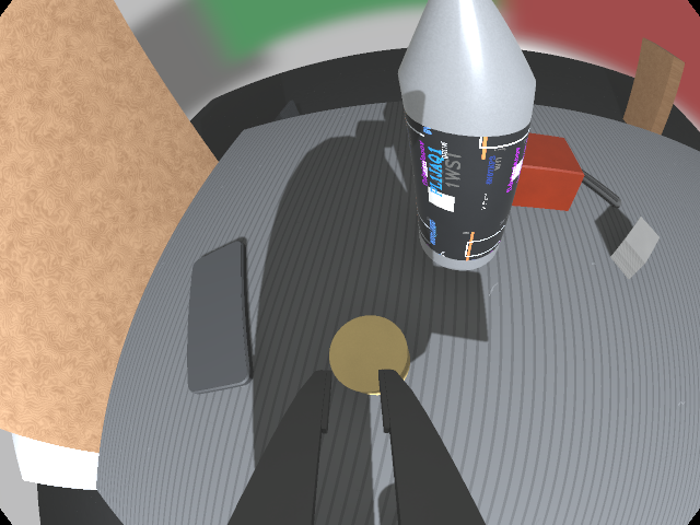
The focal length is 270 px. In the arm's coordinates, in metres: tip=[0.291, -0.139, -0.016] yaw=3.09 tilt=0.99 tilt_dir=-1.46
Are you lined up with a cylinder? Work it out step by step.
Cylinder: at (368, 352)
Where the gripper would land if lowered vertically: (365, 378)
Gap right in the image ≈ 0.001 m
Gap up in the image ≈ 0.015 m
Image right, in the arm's axes = (cos(yaw), sin(yaw)) = (cos(3.09), sin(3.09)) = (-0.999, 0.052)
Image up, in the arm's axes = (-sin(yaw), cos(yaw)) = (-0.052, -0.999)
Move = gap right · image right + gap up · image up = 0.001 · (-0.999, 0.052) + 0.015 · (-0.052, -0.999) = (-0.002, -0.015) m
Target = tip + move = (0.291, -0.139) + (-0.002, -0.015) = (0.289, -0.154) m
Distance to move = √((-0.002)² + (-0.015)²) = 0.015 m
Lined up (within 0.02 m)? 0.015 < 0.02, so yes
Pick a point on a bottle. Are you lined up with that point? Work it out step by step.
Bottle: at (465, 127)
Where the gripper would land if lowered vertically: (365, 378)
Gap right in the image ≈ 0.065 m
Gap up in the image ≈ 0.079 m
Image right, in the arm's axes = (cos(yaw), sin(yaw)) = (cos(3.09), sin(3.09)) = (-0.999, 0.052)
Image up, in the arm's axes = (-sin(yaw), cos(yaw)) = (-0.052, -0.999)
Move = gap right · image right + gap up · image up = 0.065 · (-0.999, 0.052) + 0.079 · (-0.052, -0.999) = (-0.069, -0.076) m
Target = tip + move = (0.291, -0.139) + (-0.069, -0.076) = (0.222, -0.215) m
Distance to move = √((-0.069)² + (-0.076)²) = 0.103 m
Lined up (within 0.02 m)? 0.103 ≥ 0.02, so no
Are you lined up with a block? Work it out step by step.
Block: at (548, 174)
Where the gripper would land if lowered vertically: (365, 378)
Gap right in the image ≈ 0.161 m
Gap up in the image ≈ 0.129 m
Image right, in the arm's axes = (cos(yaw), sin(yaw)) = (cos(3.09), sin(3.09)) = (-0.999, 0.052)
Image up, in the arm's axes = (-sin(yaw), cos(yaw)) = (-0.052, -0.999)
Move = gap right · image right + gap up · image up = 0.161 · (-0.999, 0.052) + 0.129 · (-0.052, -0.999) = (-0.168, -0.120) m
Target = tip + move = (0.291, -0.139) + (-0.168, -0.120) = (0.123, -0.259) m
Distance to move = √((-0.168)² + (-0.120)²) = 0.206 m
Lined up (within 0.02 m)? 0.206 ≥ 0.02, so no
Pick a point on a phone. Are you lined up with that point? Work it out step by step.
Phone: at (219, 322)
Where the gripper would land if lowered vertically: (365, 378)
Gap right in the image ≈ -0.138 m
Gap up in the image ≈ 0.050 m
Image right, in the arm's axes = (cos(yaw), sin(yaw)) = (cos(3.09), sin(3.09)) = (-0.999, 0.052)
Image up, in the arm's axes = (-sin(yaw), cos(yaw)) = (-0.052, -0.999)
Move = gap right · image right + gap up · image up = -0.138 · (-0.999, 0.052) + 0.050 · (-0.052, -0.999) = (0.135, -0.057) m
Target = tip + move = (0.291, -0.139) + (0.135, -0.057) = (0.426, -0.196) m
Distance to move = √(0.135² + (-0.057)²) = 0.147 m
Lined up (within 0.02 m)? 0.147 ≥ 0.02, so no
